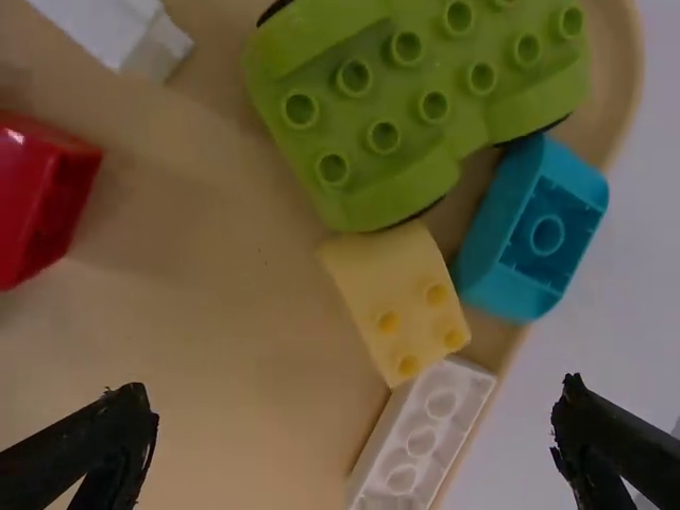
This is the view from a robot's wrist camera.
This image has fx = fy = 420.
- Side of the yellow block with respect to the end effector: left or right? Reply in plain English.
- From the hand's current position, the yellow block is to the right.
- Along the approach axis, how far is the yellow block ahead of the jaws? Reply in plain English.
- Only counting the approach direction, the yellow block is forward of the fingertip plane by 35 mm.
